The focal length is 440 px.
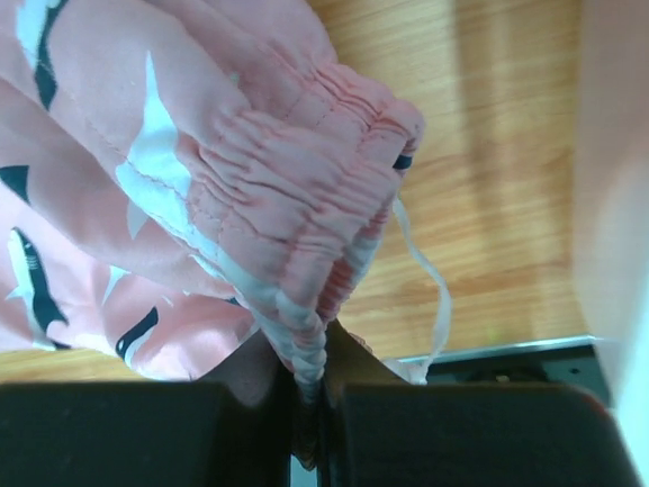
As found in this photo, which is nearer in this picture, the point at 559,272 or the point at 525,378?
the point at 559,272

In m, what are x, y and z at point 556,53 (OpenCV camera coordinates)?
(0.107, -0.088, 0.202)

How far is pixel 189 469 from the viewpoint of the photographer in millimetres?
29

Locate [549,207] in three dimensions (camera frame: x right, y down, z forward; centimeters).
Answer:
(13.0, -2.1, 25.6)

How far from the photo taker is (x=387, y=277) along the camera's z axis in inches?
11.83

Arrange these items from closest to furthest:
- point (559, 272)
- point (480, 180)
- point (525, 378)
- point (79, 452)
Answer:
point (79, 452) → point (480, 180) → point (559, 272) → point (525, 378)

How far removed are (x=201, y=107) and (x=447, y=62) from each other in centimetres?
15.7

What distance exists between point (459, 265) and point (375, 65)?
0.142 meters

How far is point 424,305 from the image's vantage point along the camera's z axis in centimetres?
31.5

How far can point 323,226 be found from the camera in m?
0.083

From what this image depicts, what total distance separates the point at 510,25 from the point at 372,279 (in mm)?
170

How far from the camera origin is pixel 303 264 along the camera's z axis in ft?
0.269

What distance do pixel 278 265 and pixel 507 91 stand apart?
0.184 metres

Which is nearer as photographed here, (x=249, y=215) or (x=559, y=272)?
(x=249, y=215)

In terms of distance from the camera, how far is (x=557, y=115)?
22.1 cm

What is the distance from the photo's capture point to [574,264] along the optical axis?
0.277 m

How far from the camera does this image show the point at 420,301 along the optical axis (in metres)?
0.313

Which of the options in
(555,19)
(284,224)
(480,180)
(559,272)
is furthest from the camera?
(559,272)

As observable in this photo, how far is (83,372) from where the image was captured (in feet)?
1.342

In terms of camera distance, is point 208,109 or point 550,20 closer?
point 208,109

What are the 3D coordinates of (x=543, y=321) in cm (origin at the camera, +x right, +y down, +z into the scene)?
(15.6, 5.5, 31.6)

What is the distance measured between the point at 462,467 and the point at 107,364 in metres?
0.434

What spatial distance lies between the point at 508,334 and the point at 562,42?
0.680ft
